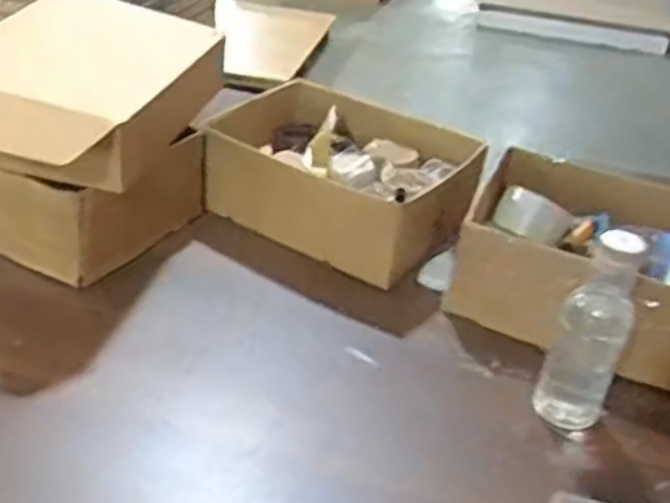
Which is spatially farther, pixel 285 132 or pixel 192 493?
pixel 285 132

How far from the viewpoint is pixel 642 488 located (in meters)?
0.805

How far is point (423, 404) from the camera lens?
0.856 m

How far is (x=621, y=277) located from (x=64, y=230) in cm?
57.9

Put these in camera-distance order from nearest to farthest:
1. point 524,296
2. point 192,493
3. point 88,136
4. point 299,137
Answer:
1. point 192,493
2. point 88,136
3. point 524,296
4. point 299,137

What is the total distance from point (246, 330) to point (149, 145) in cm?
23.5

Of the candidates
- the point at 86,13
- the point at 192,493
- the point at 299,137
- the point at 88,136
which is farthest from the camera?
the point at 299,137

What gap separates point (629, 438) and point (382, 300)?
1.067 ft

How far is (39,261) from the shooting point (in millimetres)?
946

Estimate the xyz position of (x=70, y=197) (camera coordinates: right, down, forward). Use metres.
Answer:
(-0.289, -0.059, 0.884)

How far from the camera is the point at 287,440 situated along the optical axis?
0.798 metres

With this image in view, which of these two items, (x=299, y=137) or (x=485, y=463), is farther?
(x=299, y=137)

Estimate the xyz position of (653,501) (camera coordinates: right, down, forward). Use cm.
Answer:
(29.3, 23.0, 79.9)

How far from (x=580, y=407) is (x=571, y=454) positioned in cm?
4.5

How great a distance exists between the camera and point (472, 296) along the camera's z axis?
0.998m

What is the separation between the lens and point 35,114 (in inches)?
33.72

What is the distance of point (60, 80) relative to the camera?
0.948 m

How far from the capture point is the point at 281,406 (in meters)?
0.837

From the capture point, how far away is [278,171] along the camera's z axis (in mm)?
1034

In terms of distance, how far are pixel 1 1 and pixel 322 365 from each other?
1390 mm

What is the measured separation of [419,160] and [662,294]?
40.8cm

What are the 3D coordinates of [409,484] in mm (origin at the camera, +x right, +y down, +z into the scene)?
(67, 213, 772)

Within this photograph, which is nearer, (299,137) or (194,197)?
(194,197)
